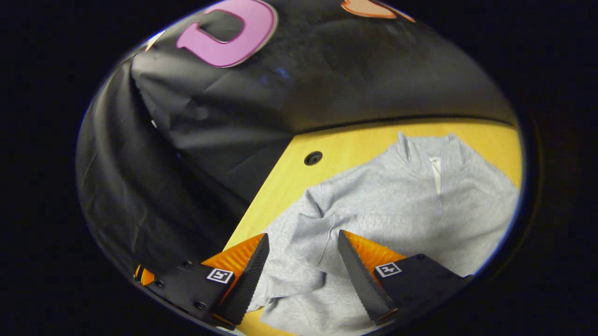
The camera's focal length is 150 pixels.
In camera coordinates, the yellow wooden table near <355, 140> has a depth of 38.0 cm.
The 3D distance between the black cloth wall near <289, 93> and the spot at pixel <188, 94> comes to 34.7 cm.
The direct distance between the grey garment near <392, 200> and the yellow wooden table near <355, 140> works out to 23.1 cm.
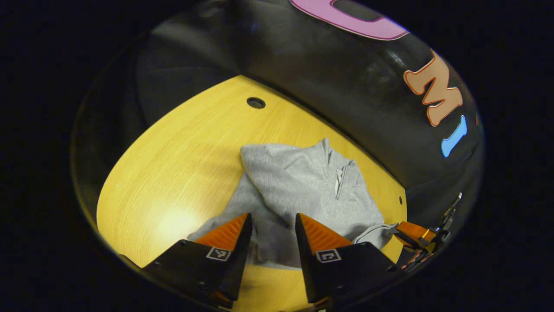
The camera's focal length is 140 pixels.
In camera coordinates, the spot at pixel <308, 105> has a depth of 41.5 cm.
The 3D distance between the spot at pixel <308, 105> and the spot at pixel <158, 159> comes to 43.7 cm.
The direct distance between the spot at pixel <337, 121> and the spot at pixel <274, 210> works out to 38.8 cm.
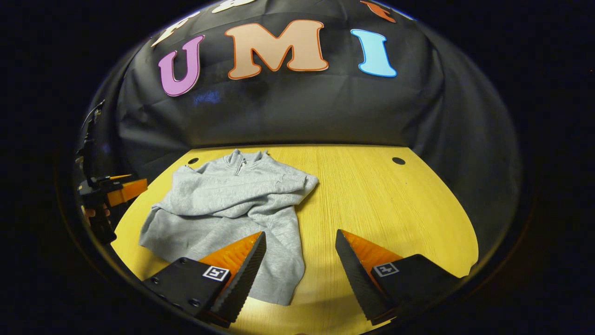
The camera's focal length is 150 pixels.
In camera coordinates, the table near <395, 214> has a depth of 28.2 cm.
The 3D distance between the spot at pixel <376, 175> and the table near <395, 214> comes to 17.0 cm.
The direct distance between the sweatshirt near <232, 205> and the spot at pixel <243, 67> works out to 52.5 cm.
